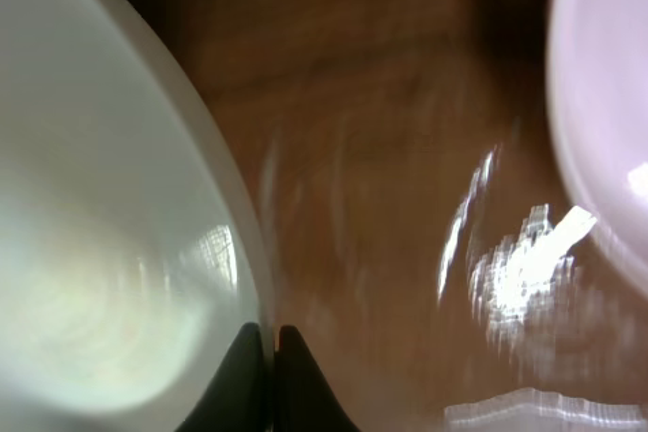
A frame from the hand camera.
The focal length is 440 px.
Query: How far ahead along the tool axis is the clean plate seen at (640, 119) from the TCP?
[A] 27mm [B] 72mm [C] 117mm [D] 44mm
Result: D
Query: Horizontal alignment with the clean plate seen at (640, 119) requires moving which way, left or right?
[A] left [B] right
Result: B
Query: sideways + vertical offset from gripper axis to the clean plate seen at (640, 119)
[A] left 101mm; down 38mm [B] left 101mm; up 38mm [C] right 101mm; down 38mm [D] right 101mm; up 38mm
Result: D
